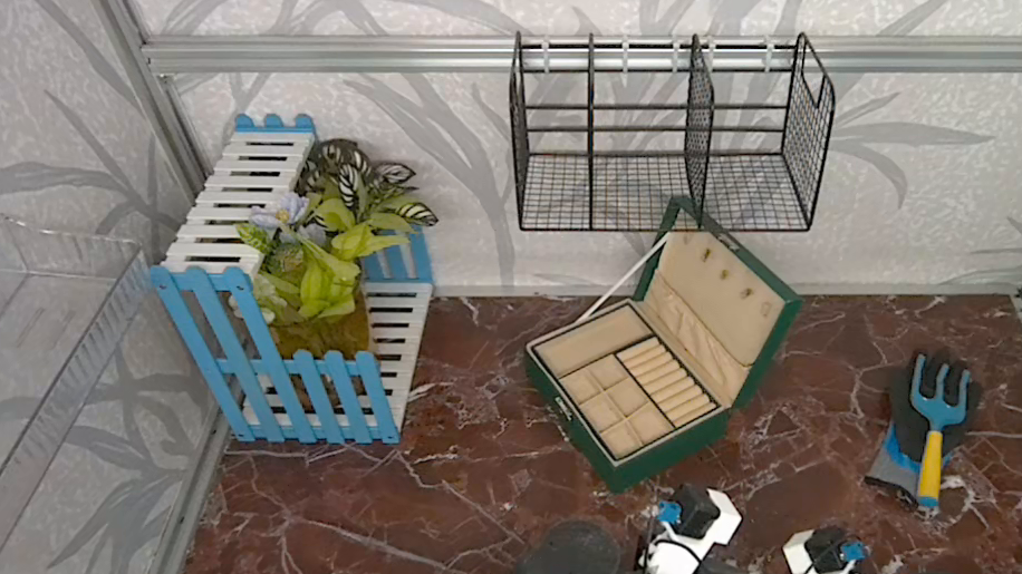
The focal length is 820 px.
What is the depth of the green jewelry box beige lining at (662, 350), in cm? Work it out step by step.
Endpoints: (569, 440), (756, 261)
True size ≈ 31.4 cm
Apparent size = √((756 − 569)² + (440 − 261)²) = 259 px
Distance = focal length × true size ÷ apparent size = 820 × 31.4 ÷ 259 = 99.4 cm
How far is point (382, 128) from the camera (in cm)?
106.5
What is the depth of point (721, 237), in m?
1.01
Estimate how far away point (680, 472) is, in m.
1.03
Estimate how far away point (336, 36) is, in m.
0.96
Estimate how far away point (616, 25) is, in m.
0.96
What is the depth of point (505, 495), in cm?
101.3
